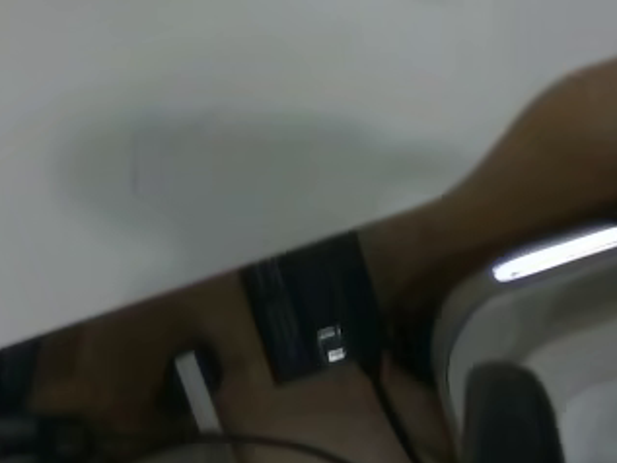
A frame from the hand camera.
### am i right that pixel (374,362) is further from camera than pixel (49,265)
Yes.

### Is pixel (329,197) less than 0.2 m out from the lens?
No.

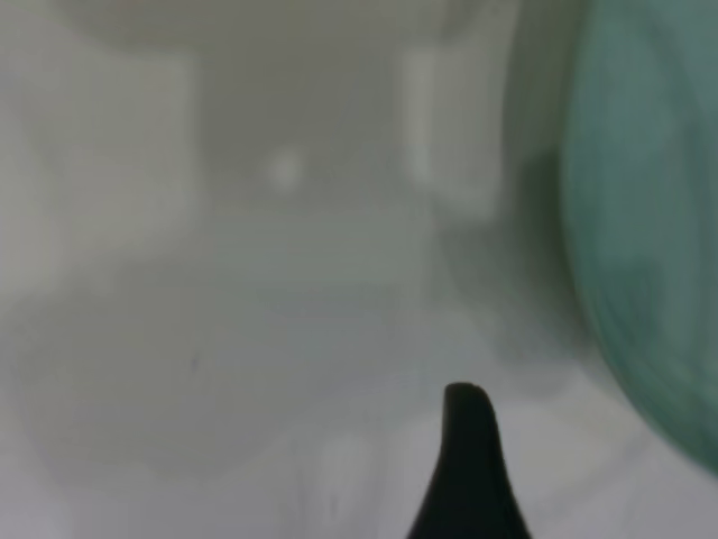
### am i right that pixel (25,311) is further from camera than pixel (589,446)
No.

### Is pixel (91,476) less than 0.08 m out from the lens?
No.

